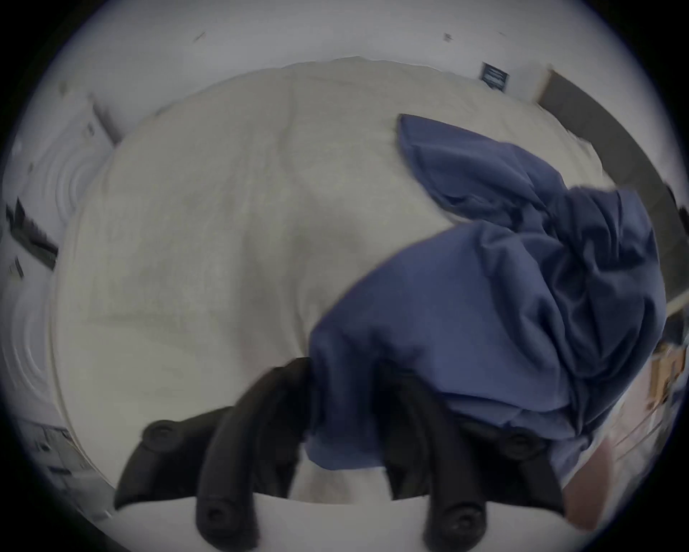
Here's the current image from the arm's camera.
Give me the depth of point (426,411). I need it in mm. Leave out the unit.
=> 55
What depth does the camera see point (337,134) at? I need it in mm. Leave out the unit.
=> 184
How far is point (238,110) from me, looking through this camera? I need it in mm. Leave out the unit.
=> 235
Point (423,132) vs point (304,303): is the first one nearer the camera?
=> No
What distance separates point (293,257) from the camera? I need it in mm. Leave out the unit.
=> 131
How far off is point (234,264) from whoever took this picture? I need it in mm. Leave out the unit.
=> 130
